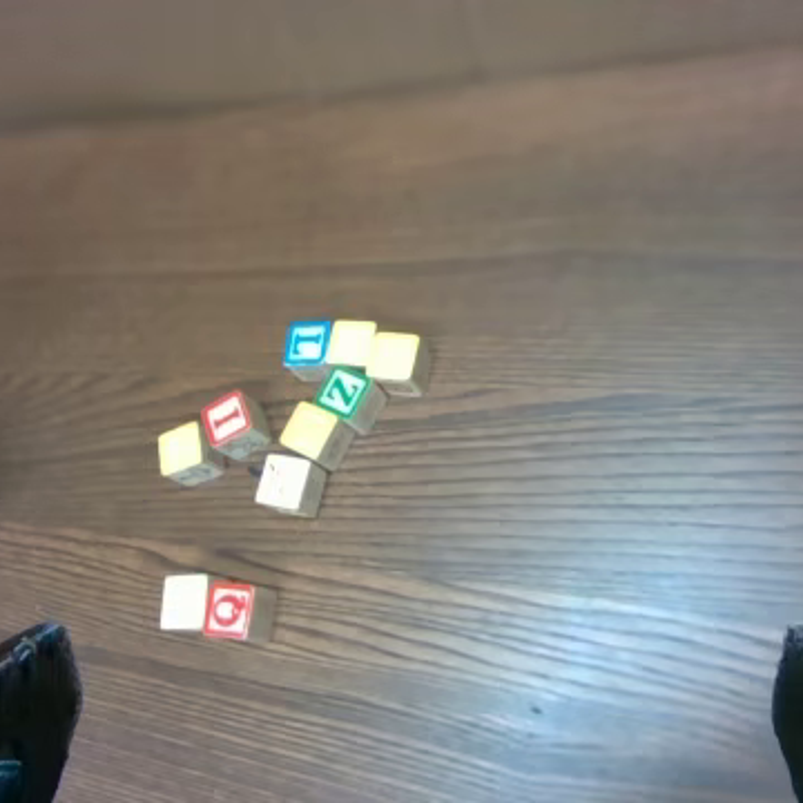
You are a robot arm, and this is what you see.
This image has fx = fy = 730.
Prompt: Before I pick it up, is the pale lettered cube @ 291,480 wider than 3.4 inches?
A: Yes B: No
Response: B

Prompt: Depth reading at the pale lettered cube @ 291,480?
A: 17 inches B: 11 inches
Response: A

